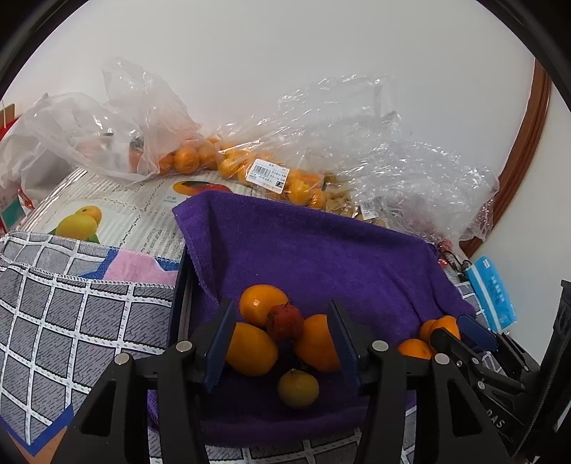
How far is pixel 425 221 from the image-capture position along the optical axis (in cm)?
31.1

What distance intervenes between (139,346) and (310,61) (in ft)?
1.364

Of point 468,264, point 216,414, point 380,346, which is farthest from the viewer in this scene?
point 468,264

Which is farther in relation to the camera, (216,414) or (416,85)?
(416,85)

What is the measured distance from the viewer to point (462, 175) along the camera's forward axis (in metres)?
0.202

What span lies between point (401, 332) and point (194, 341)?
20.6cm

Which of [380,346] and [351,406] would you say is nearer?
[380,346]

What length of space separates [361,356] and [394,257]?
0.249m

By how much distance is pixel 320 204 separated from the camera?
0.310 metres

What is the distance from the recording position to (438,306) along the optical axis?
0.794ft

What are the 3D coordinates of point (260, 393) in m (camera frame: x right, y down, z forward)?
(-0.014, 0.095, 0.122)

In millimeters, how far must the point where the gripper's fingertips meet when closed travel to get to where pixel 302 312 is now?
56

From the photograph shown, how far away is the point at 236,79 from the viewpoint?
0.269m

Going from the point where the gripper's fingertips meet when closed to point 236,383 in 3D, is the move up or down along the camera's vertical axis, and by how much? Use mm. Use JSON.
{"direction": "down", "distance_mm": 54}

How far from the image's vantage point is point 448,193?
25.8cm

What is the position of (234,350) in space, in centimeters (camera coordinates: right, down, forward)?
(-2.8, 6.1, 11.9)

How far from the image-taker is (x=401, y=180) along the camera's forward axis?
11.31 inches

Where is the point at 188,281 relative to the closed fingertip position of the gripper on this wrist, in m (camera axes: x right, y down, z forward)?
(-0.066, -0.011, 0.016)

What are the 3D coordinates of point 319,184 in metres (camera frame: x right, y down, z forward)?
(0.056, -0.095, 0.315)

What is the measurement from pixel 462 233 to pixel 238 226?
51.4 centimetres

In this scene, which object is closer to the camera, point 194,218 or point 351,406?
point 351,406

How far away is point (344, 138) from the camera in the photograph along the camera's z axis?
0.984 ft

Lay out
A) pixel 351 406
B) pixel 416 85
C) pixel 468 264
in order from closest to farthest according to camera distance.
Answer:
pixel 351 406, pixel 416 85, pixel 468 264

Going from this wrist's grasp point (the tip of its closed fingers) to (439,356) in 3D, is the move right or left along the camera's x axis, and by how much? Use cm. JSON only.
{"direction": "right", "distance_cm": 6.4}

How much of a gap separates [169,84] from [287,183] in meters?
0.274

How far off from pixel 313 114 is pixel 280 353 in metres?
0.300

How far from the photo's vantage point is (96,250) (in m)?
0.151
